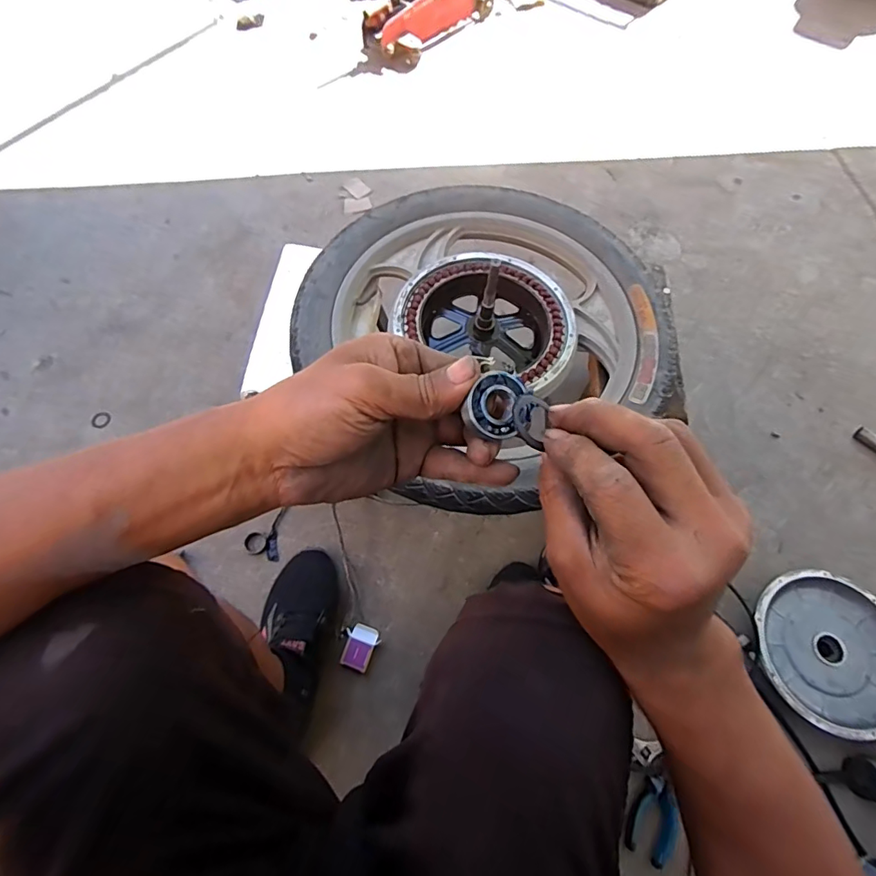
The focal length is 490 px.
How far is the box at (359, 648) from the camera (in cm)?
71.0
